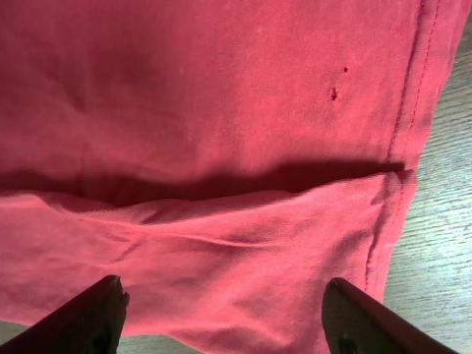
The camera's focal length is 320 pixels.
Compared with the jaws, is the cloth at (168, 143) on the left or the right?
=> left
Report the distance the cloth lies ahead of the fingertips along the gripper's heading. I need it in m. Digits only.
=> 0.083
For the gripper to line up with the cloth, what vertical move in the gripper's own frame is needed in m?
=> 0.019 up
